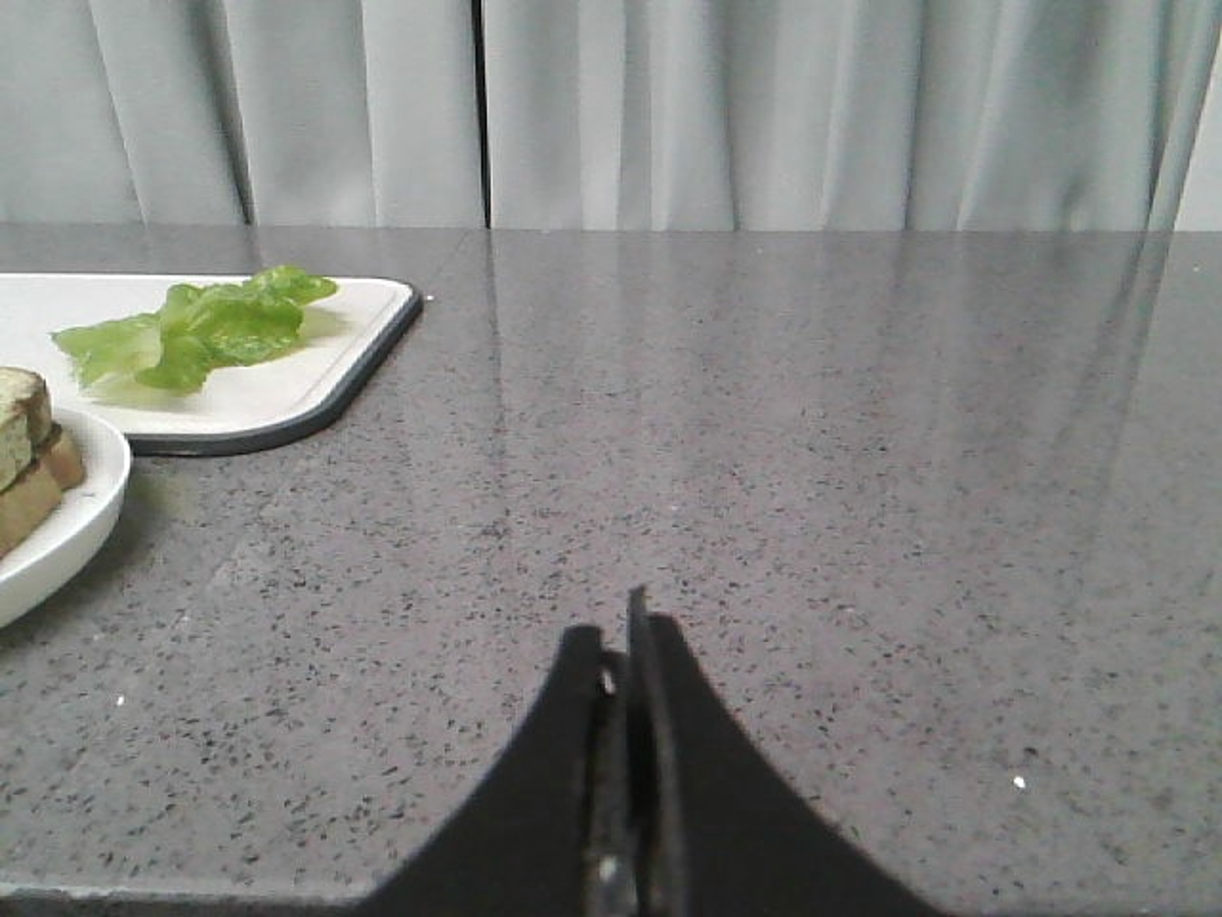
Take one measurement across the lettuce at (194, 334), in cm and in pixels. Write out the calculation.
Actual span ≈ 13.2 cm
Endpoints: (79, 380), (330, 281)
Span in the image = √((330 − 79)² + (380 − 281)²) = 270 px
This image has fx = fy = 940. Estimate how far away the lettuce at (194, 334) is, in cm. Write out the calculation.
Depth = focal length × actual span / span in the image = 940 × 13.2 / 270 = 46.0 cm
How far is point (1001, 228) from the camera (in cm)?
76.5
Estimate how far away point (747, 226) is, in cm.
76.6
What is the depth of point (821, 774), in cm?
22.4
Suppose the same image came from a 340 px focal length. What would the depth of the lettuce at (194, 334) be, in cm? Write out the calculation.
Depth = focal length × actual span / span in the image = 340 × 13.2 / 270 = 16.6 cm
